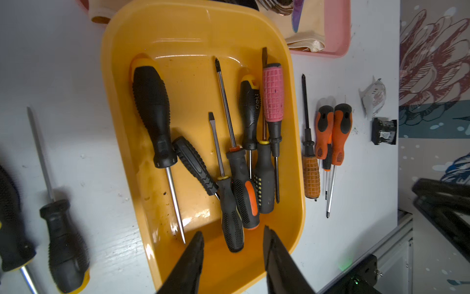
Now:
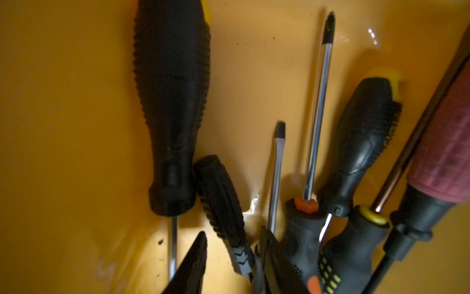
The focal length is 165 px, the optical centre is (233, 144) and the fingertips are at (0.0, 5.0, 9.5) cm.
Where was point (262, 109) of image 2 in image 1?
[199, 109]
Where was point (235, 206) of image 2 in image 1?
[198, 157]
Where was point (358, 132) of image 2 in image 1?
[245, 106]
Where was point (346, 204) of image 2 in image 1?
[253, 142]
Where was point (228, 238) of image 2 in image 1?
[199, 174]
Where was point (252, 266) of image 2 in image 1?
[217, 189]
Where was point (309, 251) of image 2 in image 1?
[241, 169]
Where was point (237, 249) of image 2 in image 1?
[206, 180]
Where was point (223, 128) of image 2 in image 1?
[182, 123]
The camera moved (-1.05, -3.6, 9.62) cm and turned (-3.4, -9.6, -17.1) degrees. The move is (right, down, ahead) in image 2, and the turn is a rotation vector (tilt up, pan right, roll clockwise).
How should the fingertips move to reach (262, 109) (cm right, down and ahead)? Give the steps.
Match in image 1: (199, 109)
Lens distortion: small, but non-square pixels can throw off triangulation
Estimated depth ≈ 9.5 cm
Right of the camera = (x − centre x) × depth / focal length = (262 − 233) × 9.5 / 165 = 1.7 cm
Down from the camera = (y − centre y) × depth / focal length = (109 − 144) × 9.5 / 165 = -2.0 cm
From the fingertips = (right, down, depth) − fingertips = (1.7, -2.0, 9.5) − (0.0, 5.0, 9.5) = (1.7, -7.0, 0.0) cm
Between the fingers? no
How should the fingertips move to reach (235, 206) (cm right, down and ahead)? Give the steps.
Match in image 1: (198, 157)
Lens distortion: small
Corrected for the turn = (198, 157) rotated by (3.4, 9.6, 17.1) degrees = (225, 141)
Parallax in y = 141 − 206 = -65 px
Pixels from centre = 141 − 144 = -3 px
Depth = (focal length × move down − pixels from centre × move ahead) / parallax = (165 × (-3.6) − (-3) × 9.62) / (-65) = (-594 − (-28.86)) / (-65) = -565.14 / (-65) = 8.7 cm
Right of the camera ≈ 0.1 cm
Down from the camera ≈ 3.1 cm
From the fingertips = (right, down, depth) − fingertips = (0.1, 3.1, 8.7) − (0.0, 5.0, 9.5) = (0.1, -1.9, -0.8) cm
Between the fingers? no
